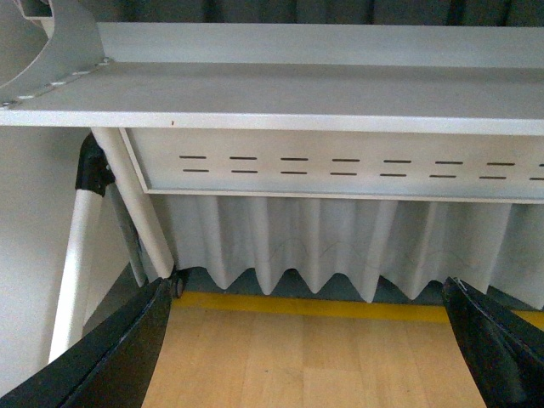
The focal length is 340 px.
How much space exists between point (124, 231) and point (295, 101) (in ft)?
1.619

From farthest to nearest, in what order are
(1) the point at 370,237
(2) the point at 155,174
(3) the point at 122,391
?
(1) the point at 370,237, (2) the point at 155,174, (3) the point at 122,391

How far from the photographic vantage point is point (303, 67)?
0.521 metres

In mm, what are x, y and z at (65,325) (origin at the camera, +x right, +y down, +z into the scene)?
(-288, 162, 469)

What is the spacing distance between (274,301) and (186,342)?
8.58 inches

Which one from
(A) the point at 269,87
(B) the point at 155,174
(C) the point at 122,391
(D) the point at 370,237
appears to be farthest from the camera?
(D) the point at 370,237

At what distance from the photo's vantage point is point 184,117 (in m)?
0.387

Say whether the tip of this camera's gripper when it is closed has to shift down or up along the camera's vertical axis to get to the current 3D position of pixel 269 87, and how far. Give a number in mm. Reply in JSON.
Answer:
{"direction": "up", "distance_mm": 189}

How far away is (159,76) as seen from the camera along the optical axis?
0.492m

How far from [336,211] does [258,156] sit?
0.723 ft

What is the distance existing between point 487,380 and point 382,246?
2.186 feet

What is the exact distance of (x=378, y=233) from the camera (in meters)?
0.700

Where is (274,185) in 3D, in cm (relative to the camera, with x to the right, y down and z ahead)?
(0.4, -4.3, 62.8)

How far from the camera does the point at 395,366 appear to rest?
683 mm

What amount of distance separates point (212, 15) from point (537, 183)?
0.640 meters

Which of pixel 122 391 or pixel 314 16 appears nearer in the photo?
pixel 122 391

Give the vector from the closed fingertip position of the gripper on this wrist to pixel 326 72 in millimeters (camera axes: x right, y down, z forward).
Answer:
(75, -228, 412)

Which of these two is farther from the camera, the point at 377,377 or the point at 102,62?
the point at 377,377

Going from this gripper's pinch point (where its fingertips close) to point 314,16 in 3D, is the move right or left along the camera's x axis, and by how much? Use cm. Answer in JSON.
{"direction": "right", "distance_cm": 5.7}

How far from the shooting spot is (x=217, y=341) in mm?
731

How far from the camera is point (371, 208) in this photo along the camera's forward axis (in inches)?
27.46

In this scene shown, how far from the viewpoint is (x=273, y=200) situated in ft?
2.303

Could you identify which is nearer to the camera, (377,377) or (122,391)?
(122,391)

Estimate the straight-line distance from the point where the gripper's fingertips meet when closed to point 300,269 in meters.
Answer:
0.729

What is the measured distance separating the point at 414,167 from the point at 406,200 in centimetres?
10.5

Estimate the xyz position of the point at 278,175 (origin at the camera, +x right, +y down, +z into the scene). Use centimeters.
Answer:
(1.2, -6.0, 61.4)

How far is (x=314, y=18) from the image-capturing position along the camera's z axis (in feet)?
1.765
